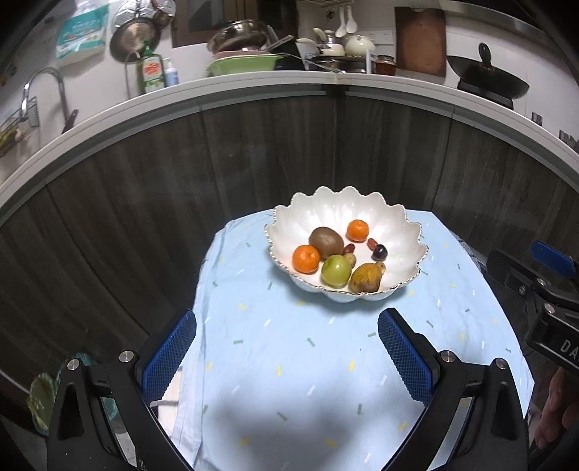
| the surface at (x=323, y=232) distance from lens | 0.377 metres |
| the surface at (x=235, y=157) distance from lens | 0.521 metres |
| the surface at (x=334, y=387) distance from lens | 0.235 metres |
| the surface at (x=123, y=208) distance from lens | 0.397 metres |
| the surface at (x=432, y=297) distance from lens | 0.318 metres |
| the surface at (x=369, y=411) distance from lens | 0.203 metres |
